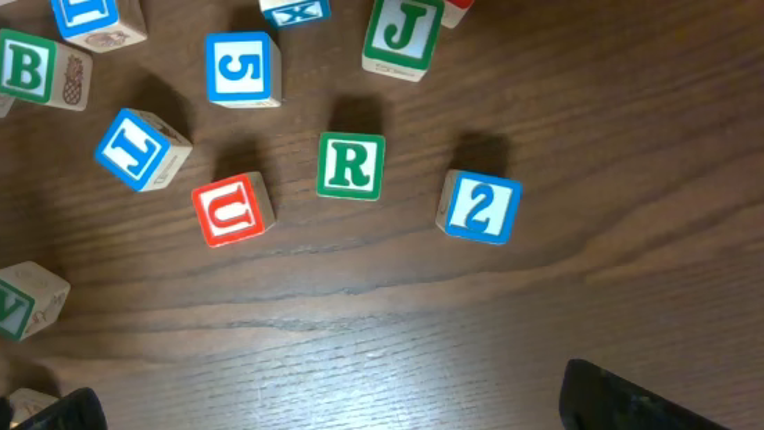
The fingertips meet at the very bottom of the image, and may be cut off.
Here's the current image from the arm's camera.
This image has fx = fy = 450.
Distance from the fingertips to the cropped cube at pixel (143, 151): 17 centimetres.
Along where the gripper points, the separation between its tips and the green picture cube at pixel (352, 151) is 14 centimetres.
